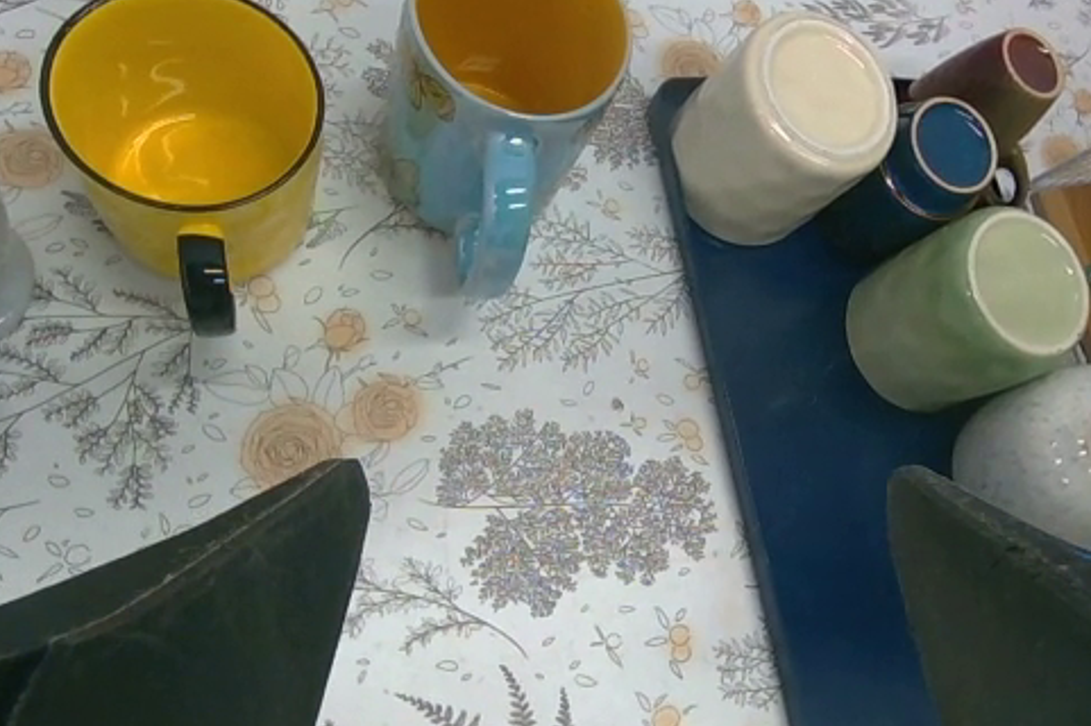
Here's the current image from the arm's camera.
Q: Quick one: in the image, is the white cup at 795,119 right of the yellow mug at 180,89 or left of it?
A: right
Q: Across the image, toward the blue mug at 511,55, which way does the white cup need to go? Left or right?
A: left
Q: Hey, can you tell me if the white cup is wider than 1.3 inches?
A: yes
